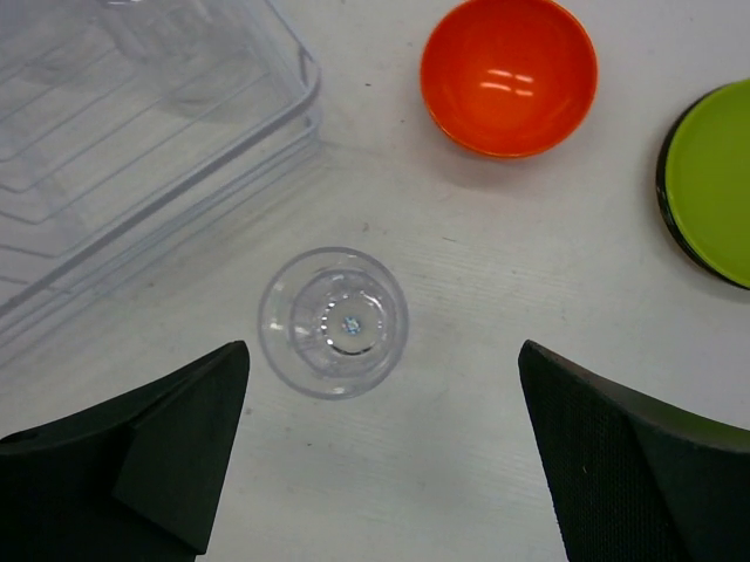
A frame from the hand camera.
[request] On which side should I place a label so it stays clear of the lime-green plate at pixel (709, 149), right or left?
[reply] left
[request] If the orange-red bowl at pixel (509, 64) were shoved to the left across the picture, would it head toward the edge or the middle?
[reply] the middle
